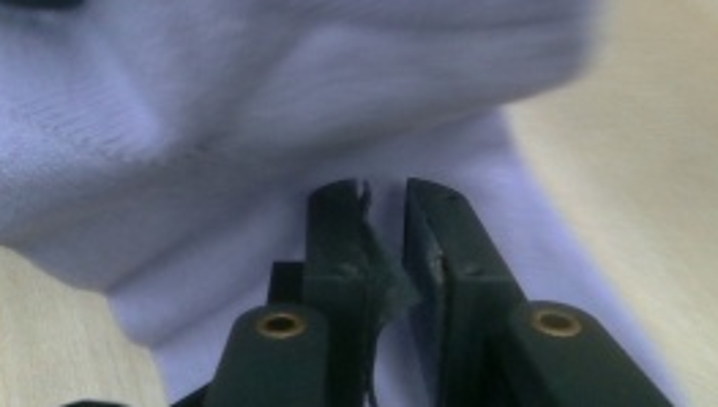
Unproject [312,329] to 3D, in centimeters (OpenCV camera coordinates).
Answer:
(-0.5, 1.4, 6.5)

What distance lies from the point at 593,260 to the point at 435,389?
0.056 meters

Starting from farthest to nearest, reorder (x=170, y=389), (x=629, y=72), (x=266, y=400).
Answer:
(x=629, y=72)
(x=170, y=389)
(x=266, y=400)

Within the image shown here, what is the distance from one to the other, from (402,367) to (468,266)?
0.029 metres

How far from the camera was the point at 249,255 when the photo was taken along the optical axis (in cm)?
10.1

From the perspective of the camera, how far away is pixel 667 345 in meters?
0.110

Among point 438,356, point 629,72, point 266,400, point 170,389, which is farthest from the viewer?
point 629,72

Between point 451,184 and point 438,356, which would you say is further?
point 451,184

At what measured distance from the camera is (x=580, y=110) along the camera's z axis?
0.428ft

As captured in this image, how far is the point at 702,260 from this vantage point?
115mm

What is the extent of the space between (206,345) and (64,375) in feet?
0.133

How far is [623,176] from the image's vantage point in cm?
12.4

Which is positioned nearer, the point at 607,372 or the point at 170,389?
the point at 607,372

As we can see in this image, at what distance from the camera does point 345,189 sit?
0.314 feet

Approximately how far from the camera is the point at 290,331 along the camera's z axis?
6.4cm

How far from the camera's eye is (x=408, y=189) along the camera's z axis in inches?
3.82

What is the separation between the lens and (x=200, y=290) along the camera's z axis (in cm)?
10.3

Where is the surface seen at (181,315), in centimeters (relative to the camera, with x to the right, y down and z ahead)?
(-3.2, 2.0, 10.6)

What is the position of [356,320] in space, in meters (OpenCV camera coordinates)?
(0.000, 0.014, 0.072)

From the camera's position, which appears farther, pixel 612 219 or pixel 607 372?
pixel 612 219

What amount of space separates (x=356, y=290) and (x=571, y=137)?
0.077m

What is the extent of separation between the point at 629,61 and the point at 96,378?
13.4 centimetres

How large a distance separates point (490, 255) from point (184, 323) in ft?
0.197
